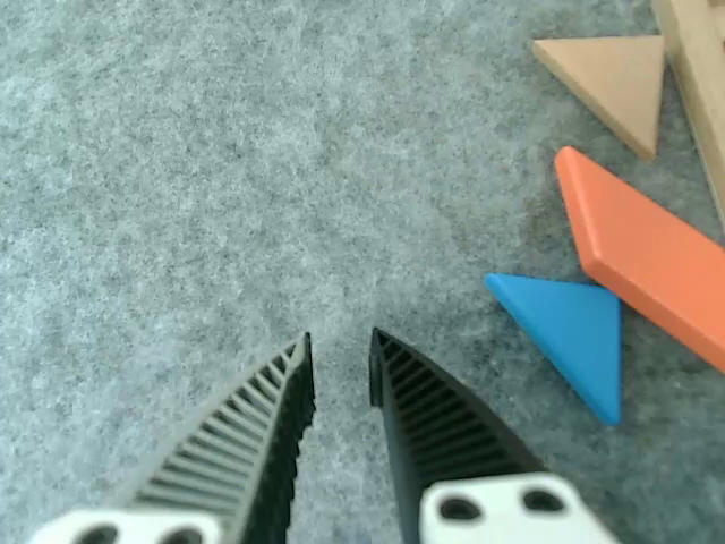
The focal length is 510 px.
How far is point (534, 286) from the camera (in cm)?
12.4
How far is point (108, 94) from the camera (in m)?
0.151
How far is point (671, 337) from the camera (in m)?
0.125
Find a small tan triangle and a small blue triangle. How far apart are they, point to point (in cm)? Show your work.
Small tan triangle: at (612, 74), depth ≈ 13.3 cm
Small blue triangle: at (571, 339), depth ≈ 12.1 cm
Difference across the image ≈ 6.8 cm
Depth difference = 13.3 - 12.1 = 1.2 cm
Distance = √(difference across the image² + depth difference²) = √(6.8² + 1.2²) = 6.9 cm
